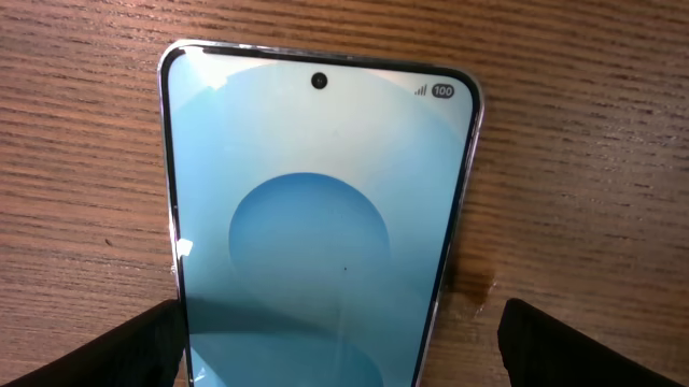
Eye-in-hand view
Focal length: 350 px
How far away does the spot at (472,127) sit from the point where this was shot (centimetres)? about 8.4 centimetres
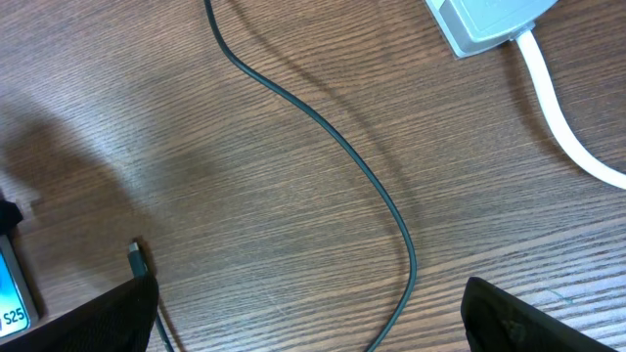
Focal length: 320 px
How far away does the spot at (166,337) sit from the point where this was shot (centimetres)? about 22.2 centimetres
